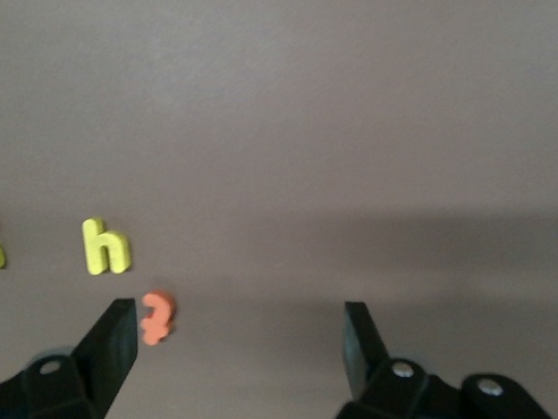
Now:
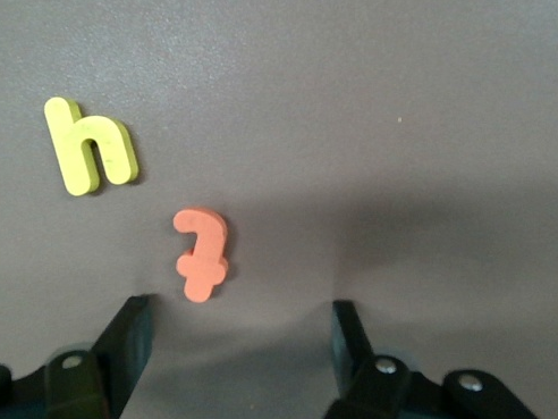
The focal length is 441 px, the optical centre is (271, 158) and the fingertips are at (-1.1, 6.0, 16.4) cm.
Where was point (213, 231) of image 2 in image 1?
[164, 308]
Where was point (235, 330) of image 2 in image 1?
[170, 363]
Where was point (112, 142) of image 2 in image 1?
[117, 249]
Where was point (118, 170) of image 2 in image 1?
[117, 265]
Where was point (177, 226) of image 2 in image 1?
[144, 303]
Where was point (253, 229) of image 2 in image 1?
[189, 308]
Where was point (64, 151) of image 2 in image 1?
[89, 249]
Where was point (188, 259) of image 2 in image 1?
[148, 321]
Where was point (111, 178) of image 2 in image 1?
[113, 269]
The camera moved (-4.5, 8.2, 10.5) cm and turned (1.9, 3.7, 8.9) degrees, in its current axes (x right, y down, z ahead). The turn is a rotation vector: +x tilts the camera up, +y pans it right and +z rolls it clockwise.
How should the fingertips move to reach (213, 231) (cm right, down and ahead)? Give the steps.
Same point in image 1: (164, 308)
Lens distortion: small
Without the rotation = (164, 308) rotated by (-1.9, -3.7, -8.9) degrees = (158, 345)
Parallax in y = 345 − 231 = 114 px
Pixels from centre = 345 − 158 = 187 px
Depth = (focal length × move down − pixels from centre × move ahead) ÷ parallax = (441 × 8.2 − 187 × 10.5) ÷ 114 = (3616.2 − 1963.5) ÷ 114 = 1652.7 ÷ 114 = 14.5 cm
Right of the camera = (x − centre x) × depth ÷ focal length = (213 − 271) × 14.5 ÷ 441 = -1.9 cm
Down from the camera = (y − centre y) × depth ÷ focal length = (231 − 158) × 14.5 ÷ 441 = 2.4 cm
Offset = (right, down, depth) − fingertips = (-1.9, 2.4, 14.5) − (-1.1, 6.0, 16.4) = (-0.8, -3.6, -1.9) cm
Between the fingers? no
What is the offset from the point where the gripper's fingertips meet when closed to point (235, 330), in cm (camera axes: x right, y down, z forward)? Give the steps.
Same point in image 1: (170, 363)
Lens distortion: small
Without the rotation = (170, 363) rotated by (-1.9, -3.7, -8.9) degrees = (173, 400)
Parallax in y = 400 − 330 = 70 px
Pixels from centre = 400 − 158 = 242 px
Depth = (focal length × move down − pixels from centre × move ahead) ÷ parallax = (441 × 8.2 − 242 × 10.5) ÷ 70 = (3616.2 − 2541) ÷ 70 = 1075.2 ÷ 70 = 15.4 cm
Right of the camera = (x − centre x) × depth ÷ focal length = (235 − 271) × 15.4 ÷ 441 = -1.3 cm
Down from the camera = (y − centre y) × depth ÷ focal length = (330 − 158) × 15.4 ÷ 441 = 6.0 cm
Offset = (right, down, depth) − fingertips = (-1.3, 6.0, 15.4) − (-1.1, 6.0, 16.4) = (-0.2, 0.0, -1.0) cm
Between the fingers? yes
